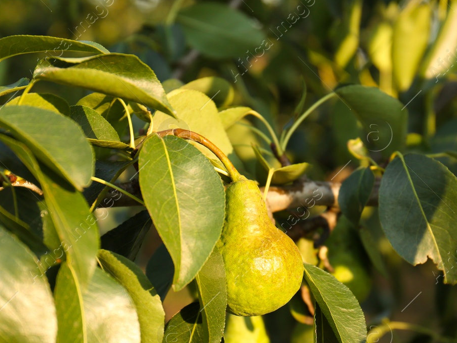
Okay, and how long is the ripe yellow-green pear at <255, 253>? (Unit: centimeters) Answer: 6.6
